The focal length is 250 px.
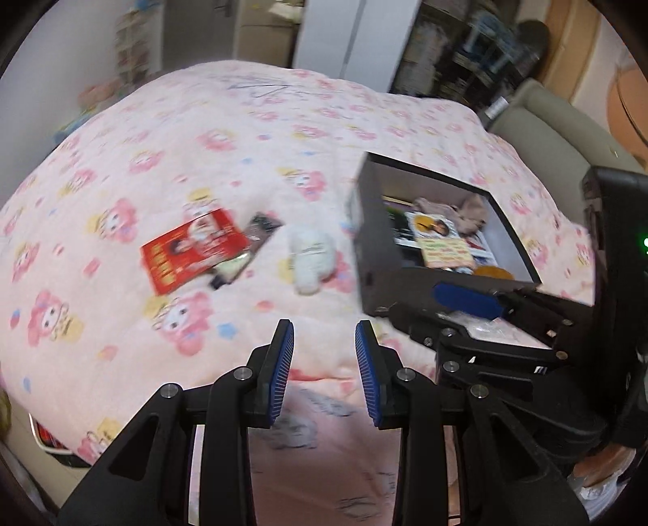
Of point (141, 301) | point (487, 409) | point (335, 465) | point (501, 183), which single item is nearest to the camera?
point (487, 409)

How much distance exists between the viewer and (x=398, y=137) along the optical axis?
67.6 centimetres

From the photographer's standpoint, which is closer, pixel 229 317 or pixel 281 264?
pixel 229 317

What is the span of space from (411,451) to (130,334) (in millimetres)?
304

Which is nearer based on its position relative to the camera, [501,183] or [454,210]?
[454,210]

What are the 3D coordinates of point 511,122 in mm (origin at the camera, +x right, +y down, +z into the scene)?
(1075, -807, 932)

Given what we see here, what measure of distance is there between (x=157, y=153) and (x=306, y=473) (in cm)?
57.4

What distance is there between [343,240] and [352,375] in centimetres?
20.5

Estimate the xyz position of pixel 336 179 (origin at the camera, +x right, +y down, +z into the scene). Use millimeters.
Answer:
(29, -168, 474)

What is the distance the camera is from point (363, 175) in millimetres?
375

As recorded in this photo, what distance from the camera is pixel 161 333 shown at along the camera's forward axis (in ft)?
0.769

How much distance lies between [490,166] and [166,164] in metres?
0.959

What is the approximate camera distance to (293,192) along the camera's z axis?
422 millimetres

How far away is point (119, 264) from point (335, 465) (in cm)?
36.8

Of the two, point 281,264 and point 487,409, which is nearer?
point 487,409

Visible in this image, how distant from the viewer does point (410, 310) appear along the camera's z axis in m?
0.138

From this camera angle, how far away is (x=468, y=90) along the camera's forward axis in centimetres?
142.6

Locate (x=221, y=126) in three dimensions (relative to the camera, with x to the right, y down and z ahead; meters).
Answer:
(-0.231, -0.316, 0.475)

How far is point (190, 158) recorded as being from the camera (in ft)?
1.321

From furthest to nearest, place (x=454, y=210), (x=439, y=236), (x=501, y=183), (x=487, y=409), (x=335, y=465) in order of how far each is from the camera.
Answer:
(x=501, y=183)
(x=454, y=210)
(x=439, y=236)
(x=335, y=465)
(x=487, y=409)

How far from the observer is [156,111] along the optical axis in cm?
54.3

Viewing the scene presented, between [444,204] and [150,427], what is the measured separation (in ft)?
1.586

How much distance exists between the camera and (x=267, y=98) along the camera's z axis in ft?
2.243
